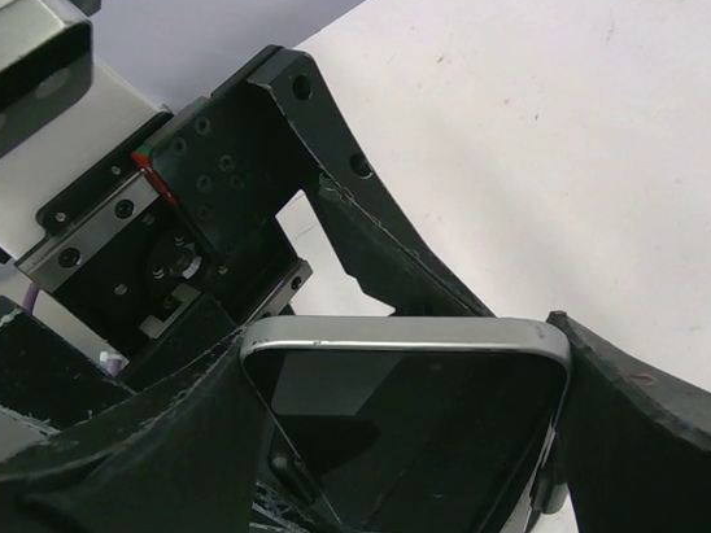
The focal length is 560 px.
Prompt: the depth at the point at 400,218?
Response: 7.6 inches.

Prompt: Which of the point at 218,473 or the point at 567,157 is the shorter distance from the camera?
Response: The point at 218,473.

Prompt: the point at 654,390 vs the point at 310,397, which is further away
Response: The point at 310,397.

Prompt: What's the distance from my viewpoint to the point at 227,171?
Response: 7.2 inches.

Prompt: Does the point at 363,520 sit beyond the 4 inches mark from the camera?
Response: Yes.

Prompt: What's the 3D distance the point at 227,171 to the point at 363,520?
Response: 4.4 inches.

